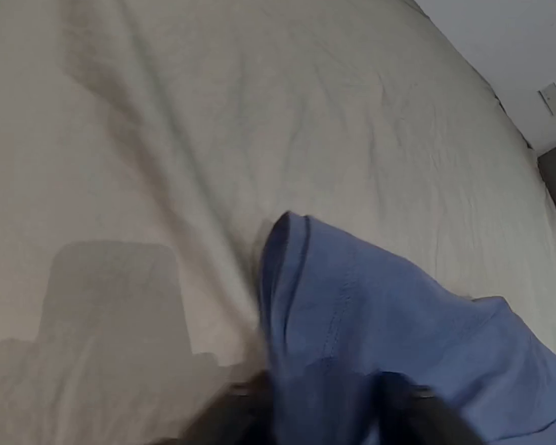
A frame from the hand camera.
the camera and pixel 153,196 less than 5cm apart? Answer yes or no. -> no
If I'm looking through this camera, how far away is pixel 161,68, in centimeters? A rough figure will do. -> About 13cm from the camera.
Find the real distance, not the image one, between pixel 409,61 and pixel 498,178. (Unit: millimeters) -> Just about 247mm.
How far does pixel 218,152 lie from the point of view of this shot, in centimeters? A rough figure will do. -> Close to 13cm.
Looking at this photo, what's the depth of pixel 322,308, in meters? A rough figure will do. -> Somewhere near 0.10m.
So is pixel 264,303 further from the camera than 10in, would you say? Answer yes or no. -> no
